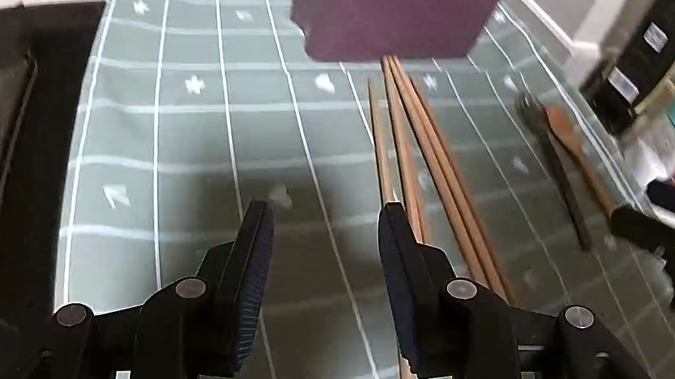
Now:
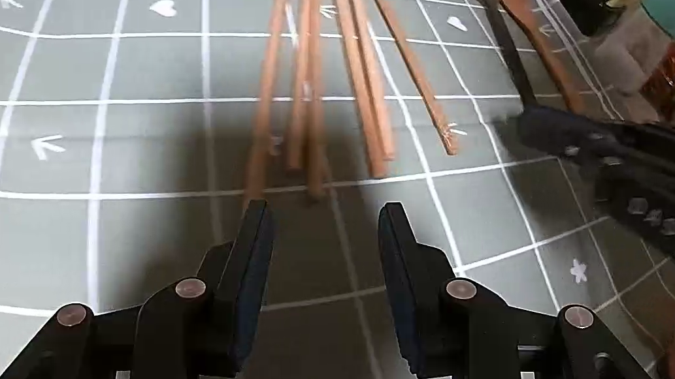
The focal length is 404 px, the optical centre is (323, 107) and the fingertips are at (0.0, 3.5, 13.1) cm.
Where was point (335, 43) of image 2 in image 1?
[438, 216]
